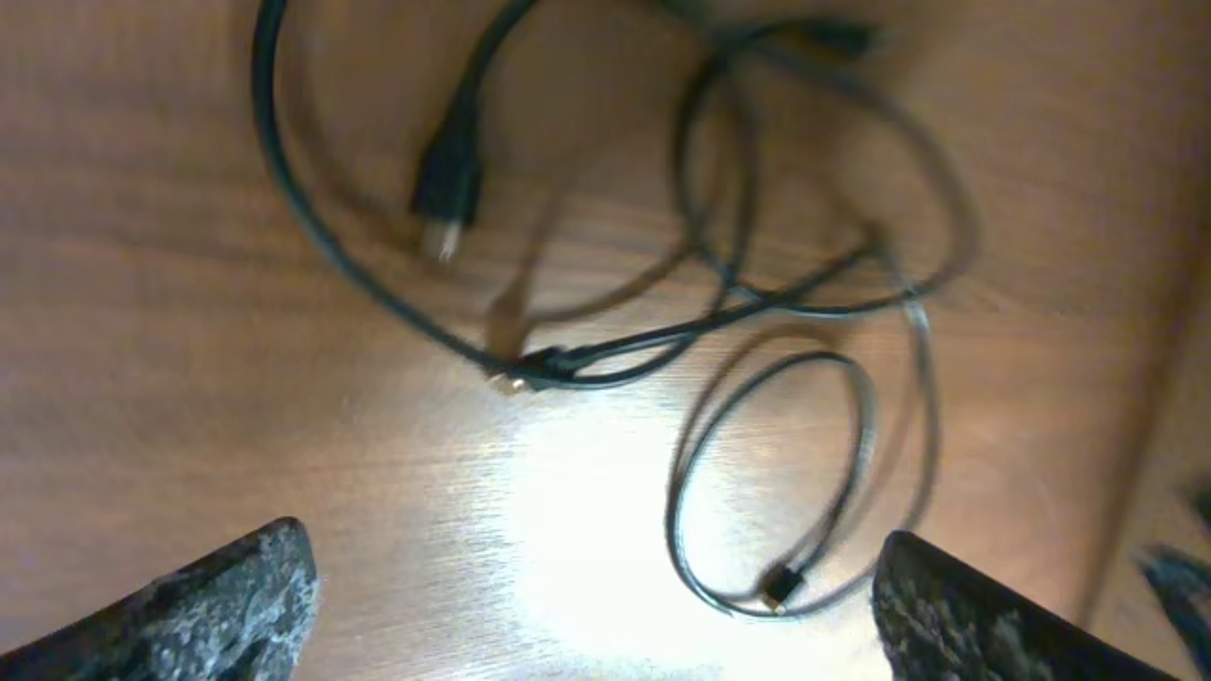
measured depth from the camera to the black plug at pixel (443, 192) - 22.2 centimetres
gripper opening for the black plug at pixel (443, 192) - 2.2 centimetres
